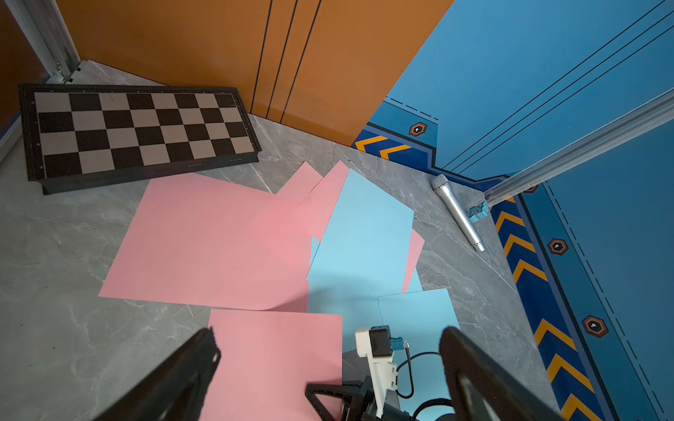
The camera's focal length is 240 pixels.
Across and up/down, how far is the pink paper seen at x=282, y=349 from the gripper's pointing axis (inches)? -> 2.8 in left, then 10.0 in down.
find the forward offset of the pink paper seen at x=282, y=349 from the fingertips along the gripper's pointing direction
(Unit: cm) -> 16.5 cm.
